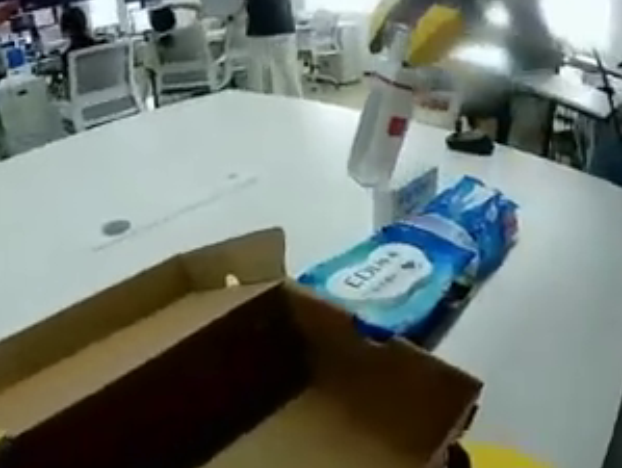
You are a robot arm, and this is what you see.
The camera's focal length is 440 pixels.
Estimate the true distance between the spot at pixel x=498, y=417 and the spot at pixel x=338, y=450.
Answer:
5.1 in
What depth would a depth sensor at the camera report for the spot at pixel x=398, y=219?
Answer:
20.1 in
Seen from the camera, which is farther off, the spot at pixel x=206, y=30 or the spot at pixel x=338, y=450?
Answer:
the spot at pixel x=206, y=30
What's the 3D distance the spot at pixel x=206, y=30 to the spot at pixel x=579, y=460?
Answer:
129.2 in
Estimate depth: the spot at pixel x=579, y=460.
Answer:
10.0 in
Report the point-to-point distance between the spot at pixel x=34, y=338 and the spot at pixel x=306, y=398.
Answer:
9.2 in
